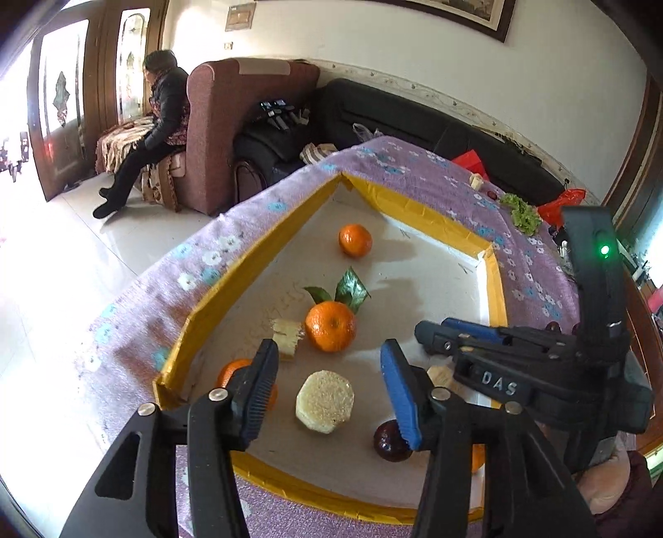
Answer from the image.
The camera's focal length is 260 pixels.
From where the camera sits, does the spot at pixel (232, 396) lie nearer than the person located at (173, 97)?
yes
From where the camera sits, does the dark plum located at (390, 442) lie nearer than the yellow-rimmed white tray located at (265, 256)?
yes
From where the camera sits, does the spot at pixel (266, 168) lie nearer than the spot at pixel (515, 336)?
no
